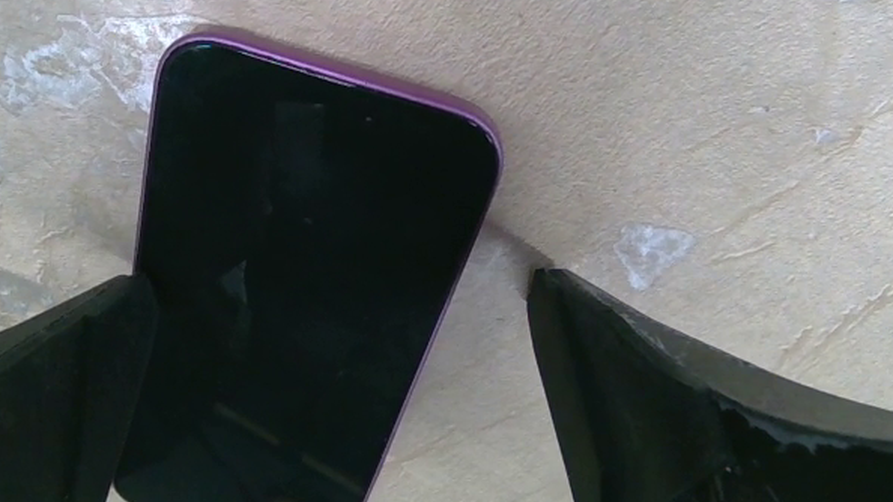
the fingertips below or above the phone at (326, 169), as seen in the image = below
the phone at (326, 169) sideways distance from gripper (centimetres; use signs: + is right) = -0.3
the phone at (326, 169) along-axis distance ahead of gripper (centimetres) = 0.8
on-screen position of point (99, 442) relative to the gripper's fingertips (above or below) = below
